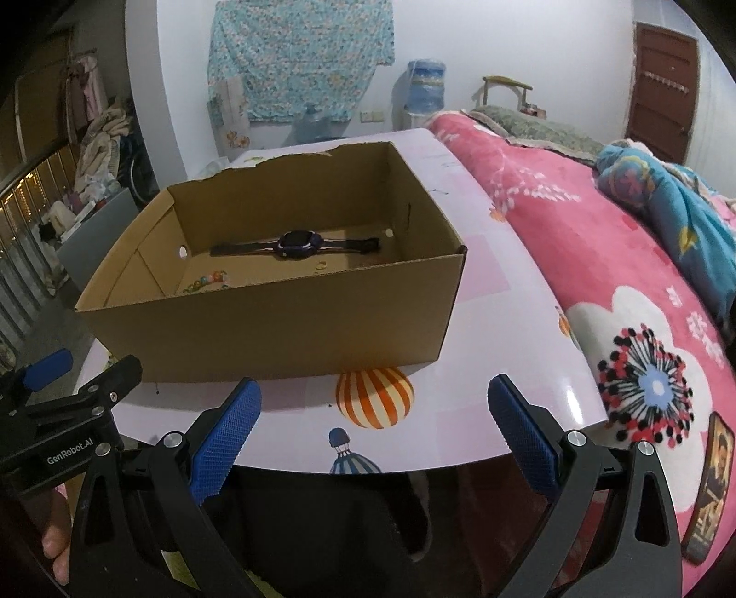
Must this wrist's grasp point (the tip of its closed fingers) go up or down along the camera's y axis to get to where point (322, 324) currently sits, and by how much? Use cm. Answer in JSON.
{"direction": "up", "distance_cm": 2.4}

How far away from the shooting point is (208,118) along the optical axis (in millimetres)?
1424

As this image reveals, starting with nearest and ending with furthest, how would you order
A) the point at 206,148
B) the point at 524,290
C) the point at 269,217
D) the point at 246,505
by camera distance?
the point at 246,505
the point at 524,290
the point at 269,217
the point at 206,148

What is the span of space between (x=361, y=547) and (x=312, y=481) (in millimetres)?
58

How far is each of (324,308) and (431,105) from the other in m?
1.883

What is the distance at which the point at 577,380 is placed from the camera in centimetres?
17.9

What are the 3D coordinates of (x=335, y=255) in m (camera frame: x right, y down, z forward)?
(-0.047, -0.055, 0.321)

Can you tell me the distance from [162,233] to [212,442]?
0.322m

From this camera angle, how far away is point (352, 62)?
137.8 cm

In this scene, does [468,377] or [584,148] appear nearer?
[468,377]

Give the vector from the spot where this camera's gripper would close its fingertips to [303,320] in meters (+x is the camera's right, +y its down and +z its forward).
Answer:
(-0.044, -0.026, 0.034)

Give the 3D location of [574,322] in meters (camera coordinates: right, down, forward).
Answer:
(0.185, 0.018, 0.218)

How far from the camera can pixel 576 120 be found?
1.546 m

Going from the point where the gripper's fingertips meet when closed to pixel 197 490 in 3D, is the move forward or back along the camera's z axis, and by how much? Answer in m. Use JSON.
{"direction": "back", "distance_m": 0.078}

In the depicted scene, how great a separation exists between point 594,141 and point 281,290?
1007mm

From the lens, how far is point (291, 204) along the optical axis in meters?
0.326

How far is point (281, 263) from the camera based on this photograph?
0.317m

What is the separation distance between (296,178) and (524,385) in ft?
1.036

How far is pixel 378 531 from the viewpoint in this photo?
0.138 m

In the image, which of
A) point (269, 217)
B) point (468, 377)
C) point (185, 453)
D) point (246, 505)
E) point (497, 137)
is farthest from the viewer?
point (497, 137)

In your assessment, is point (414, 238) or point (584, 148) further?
point (584, 148)

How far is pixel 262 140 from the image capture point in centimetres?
171.0

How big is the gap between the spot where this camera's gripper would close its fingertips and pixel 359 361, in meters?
0.079

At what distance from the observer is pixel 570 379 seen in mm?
181

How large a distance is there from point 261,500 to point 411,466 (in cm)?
10.8

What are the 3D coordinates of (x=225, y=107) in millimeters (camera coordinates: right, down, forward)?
(-1019, -1314, 1366)

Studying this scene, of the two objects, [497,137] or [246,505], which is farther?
[497,137]
